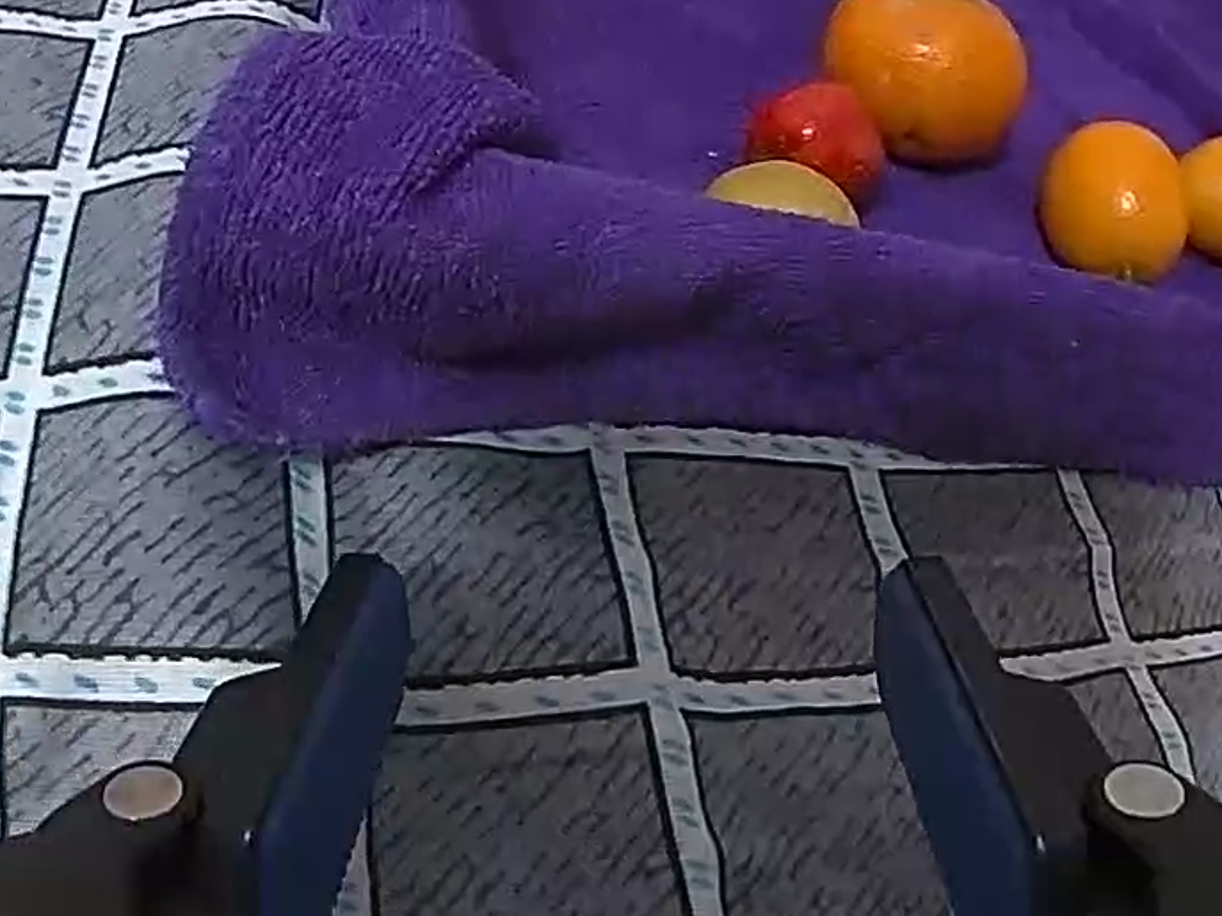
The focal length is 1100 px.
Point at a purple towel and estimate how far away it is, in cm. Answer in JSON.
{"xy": [438, 210], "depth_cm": 12.2}
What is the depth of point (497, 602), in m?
0.131
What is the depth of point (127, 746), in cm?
10.3
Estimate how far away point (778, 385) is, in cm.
15.5
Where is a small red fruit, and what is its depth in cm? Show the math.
Pixel: (813, 121)
Opposite edges: (759, 106), (885, 158)
Size in the image = sqrt((885 - 759)^2 + (158 - 106)^2) = 136 px
Real size: about 2.3 cm
Distance = focal length * real size / size in the image = 1100 * 2.3 / 136 = 18.6 cm
